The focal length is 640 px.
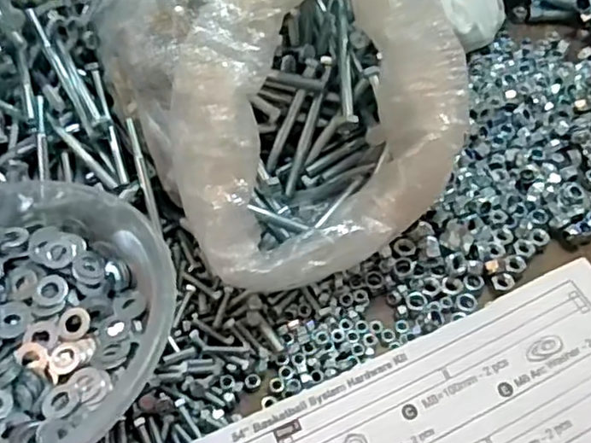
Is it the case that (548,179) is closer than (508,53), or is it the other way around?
(548,179)

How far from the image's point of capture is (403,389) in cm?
37.8

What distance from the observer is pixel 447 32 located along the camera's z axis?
0.396 m

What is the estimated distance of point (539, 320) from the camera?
1.313ft

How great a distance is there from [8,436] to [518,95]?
1.505 feet

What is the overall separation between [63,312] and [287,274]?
13.3 centimetres

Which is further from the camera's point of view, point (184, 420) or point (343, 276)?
point (343, 276)

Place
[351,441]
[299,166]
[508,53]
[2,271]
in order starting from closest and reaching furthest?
[351,441] → [2,271] → [299,166] → [508,53]

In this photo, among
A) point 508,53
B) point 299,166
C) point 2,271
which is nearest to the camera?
point 2,271

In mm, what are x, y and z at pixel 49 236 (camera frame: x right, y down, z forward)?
(-151, 9, 419)

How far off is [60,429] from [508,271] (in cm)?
30.7

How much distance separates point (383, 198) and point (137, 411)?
0.195 metres

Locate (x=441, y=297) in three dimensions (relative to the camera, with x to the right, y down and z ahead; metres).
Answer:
(0.105, 0.054, 0.446)

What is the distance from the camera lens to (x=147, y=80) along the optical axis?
0.432 m

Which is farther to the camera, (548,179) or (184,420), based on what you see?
(548,179)

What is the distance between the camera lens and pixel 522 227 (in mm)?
481

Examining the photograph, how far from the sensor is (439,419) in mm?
367

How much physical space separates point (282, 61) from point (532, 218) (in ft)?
0.748

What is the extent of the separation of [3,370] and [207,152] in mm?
165

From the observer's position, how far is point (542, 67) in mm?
589

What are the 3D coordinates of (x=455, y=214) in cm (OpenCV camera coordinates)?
(12.2, -0.5, 47.6)

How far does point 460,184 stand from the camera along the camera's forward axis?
0.494 m

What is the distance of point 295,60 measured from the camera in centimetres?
49.4
